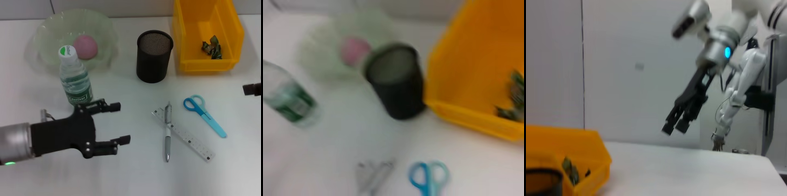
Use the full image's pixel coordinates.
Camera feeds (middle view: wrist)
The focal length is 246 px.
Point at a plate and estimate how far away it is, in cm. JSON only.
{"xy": [324, 61], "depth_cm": 54.3}
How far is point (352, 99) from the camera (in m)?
0.477
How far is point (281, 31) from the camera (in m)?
0.769
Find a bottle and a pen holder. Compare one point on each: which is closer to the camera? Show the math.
Bottle: pixel (287, 102), depth ≈ 40.2 cm
Pen holder: pixel (395, 85), depth ≈ 33.6 cm
Compare the depths: 33.6 < 40.2
Answer: pen holder
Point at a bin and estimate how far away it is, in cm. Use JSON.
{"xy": [475, 73], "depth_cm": 41.5}
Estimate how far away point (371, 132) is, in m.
0.410
